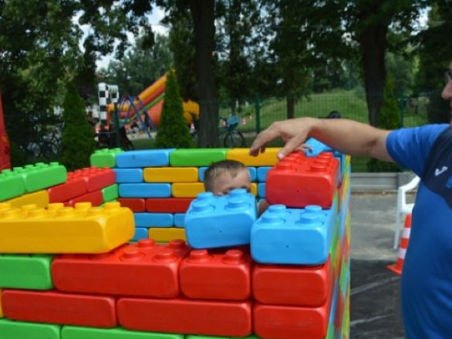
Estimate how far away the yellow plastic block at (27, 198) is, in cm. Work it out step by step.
Edges: (4, 202), (47, 192)
True size ≈ 29.3 cm
Size in pixels = √((47 − 4)² + (202 − 192)²) = 44 px
Focal length ≈ 530 px
Distance from the camera = focal length × true size / size in pixels = 530 × 29.3 / 44 = 352.9 cm
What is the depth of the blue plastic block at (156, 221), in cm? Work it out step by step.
Edges: (134, 219), (174, 219)
True size ≈ 37.0 cm
Size in pixels = 174 − 134 = 40 px
Distance from the camera = focal length × true size / size in pixels = 530 × 37.0 / 40 = 490.2 cm
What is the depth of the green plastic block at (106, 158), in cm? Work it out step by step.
Edges: (90, 165), (122, 150)
True size ≈ 32.9 cm
Size in pixels = √((122 − 90)² + (165 − 150)²) = 35 px
Distance from the camera = focal length × true size / size in pixels = 530 × 32.9 / 35 = 498.2 cm
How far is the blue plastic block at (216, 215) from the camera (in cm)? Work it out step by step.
Edges: (184, 217), (257, 217)
True size ≈ 21.3 cm
Size in pixels = 257 − 184 = 73 px
Distance from the camera = focal length × true size / size in pixels = 530 × 21.3 / 73 = 154.6 cm
